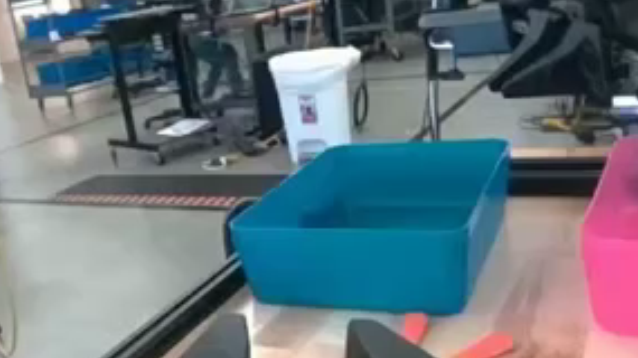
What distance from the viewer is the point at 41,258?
3295mm

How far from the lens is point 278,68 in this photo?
4.08 metres

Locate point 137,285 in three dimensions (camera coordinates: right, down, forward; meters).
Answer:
(-0.741, 0.433, 2.876)

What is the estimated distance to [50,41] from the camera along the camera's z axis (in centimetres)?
528.2

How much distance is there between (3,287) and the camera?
3.01m

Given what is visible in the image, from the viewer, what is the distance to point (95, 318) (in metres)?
2.62

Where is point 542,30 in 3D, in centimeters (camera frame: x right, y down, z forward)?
(17.5, -11.7, 60.6)

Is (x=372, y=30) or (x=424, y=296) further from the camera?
(x=372, y=30)

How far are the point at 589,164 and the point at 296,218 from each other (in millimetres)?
317

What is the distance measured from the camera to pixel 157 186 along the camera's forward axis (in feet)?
13.83

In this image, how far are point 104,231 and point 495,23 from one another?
2.83 metres

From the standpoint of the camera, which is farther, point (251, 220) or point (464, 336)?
point (251, 220)

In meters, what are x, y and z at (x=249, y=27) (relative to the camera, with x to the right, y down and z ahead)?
(-0.508, -1.073, 5.222)

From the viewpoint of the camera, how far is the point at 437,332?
1.663 feet

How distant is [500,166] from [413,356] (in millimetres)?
582

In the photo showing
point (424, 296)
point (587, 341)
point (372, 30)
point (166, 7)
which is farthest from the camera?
point (372, 30)

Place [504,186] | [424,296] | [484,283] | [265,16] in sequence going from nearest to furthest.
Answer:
1. [424,296]
2. [484,283]
3. [504,186]
4. [265,16]

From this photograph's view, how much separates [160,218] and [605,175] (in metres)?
3.29

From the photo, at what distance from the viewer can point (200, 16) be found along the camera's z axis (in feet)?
16.17

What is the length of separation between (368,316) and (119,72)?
180.44 inches

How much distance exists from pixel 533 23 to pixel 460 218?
19.5 centimetres

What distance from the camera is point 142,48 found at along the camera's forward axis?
549.0 centimetres

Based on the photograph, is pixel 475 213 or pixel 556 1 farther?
pixel 556 1
